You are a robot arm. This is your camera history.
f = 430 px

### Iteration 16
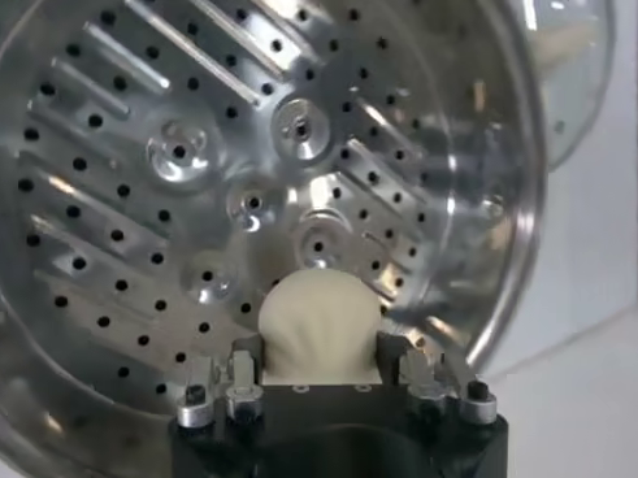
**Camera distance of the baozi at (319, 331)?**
roughly 8.9 in

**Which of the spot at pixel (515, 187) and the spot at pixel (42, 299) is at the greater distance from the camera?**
the spot at pixel (515, 187)


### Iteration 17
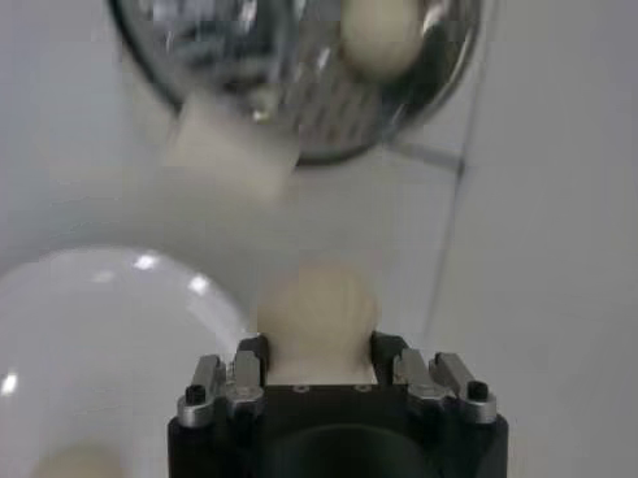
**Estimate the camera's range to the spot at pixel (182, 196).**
roughly 18.4 in

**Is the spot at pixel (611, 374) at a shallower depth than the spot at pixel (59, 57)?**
no

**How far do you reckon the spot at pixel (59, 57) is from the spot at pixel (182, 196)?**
roughly 7.3 in

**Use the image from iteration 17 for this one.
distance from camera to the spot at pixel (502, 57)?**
roughly 25.2 in

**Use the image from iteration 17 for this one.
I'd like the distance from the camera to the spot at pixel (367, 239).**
roughly 22.0 in

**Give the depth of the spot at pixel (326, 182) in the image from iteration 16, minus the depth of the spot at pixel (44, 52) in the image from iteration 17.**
-6.0 in

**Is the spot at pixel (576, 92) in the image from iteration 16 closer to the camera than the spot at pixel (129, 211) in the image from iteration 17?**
no

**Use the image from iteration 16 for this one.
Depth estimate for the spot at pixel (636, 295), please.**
roughly 25.7 in

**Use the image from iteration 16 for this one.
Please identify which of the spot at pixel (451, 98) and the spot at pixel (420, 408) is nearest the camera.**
the spot at pixel (420, 408)

